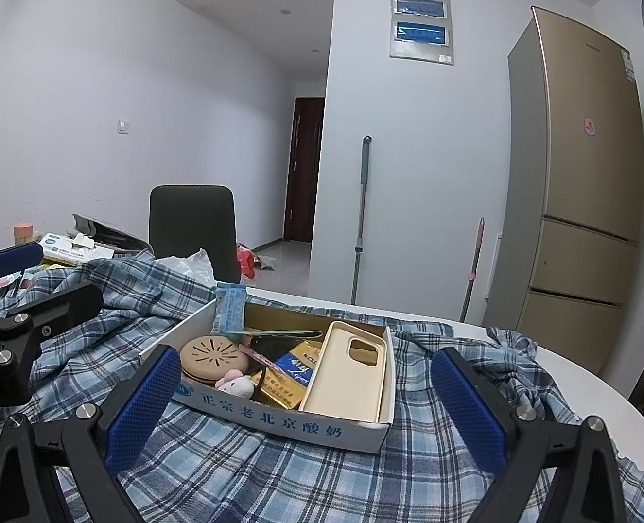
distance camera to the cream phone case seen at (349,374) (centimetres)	28.9
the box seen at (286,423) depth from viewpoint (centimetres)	21.8
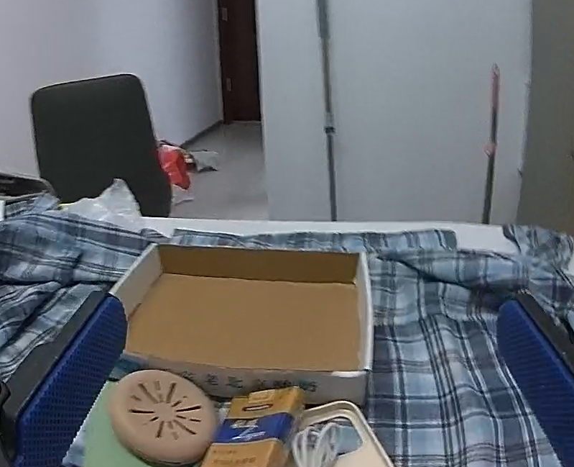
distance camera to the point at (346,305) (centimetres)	44.4
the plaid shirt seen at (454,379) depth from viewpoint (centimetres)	32.6
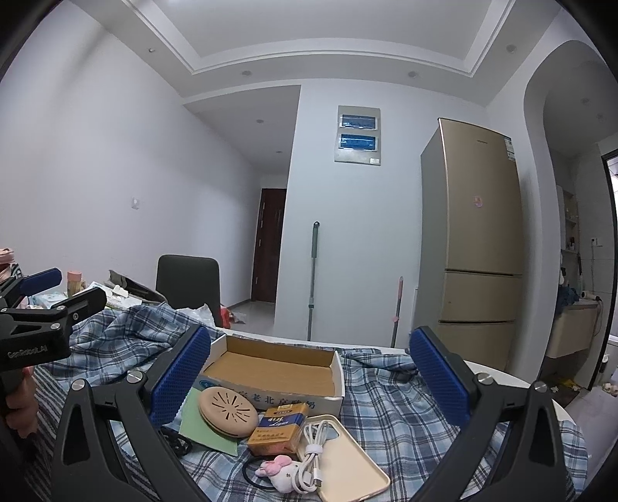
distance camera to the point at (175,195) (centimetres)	208.8
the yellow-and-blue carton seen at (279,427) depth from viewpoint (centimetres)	21.8
